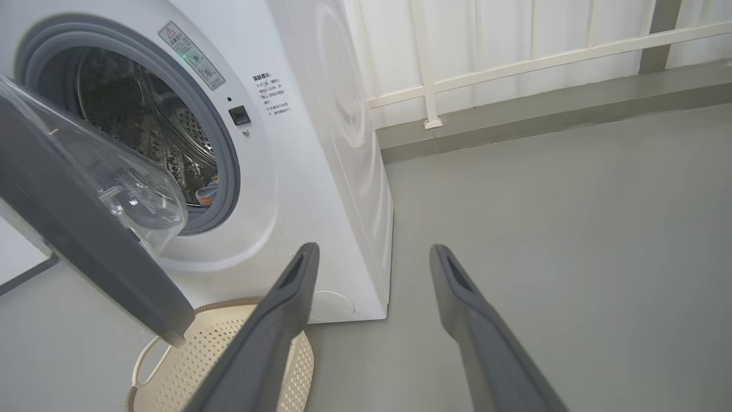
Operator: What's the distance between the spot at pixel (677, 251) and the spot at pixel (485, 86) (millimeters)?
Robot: 856 mm
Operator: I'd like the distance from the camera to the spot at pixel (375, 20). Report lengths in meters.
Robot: 0.985 m
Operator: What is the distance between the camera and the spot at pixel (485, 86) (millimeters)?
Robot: 1137 mm
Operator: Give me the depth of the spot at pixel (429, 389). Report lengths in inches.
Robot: 17.6 in
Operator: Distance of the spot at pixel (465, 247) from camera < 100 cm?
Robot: yes
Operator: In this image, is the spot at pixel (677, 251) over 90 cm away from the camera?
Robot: no
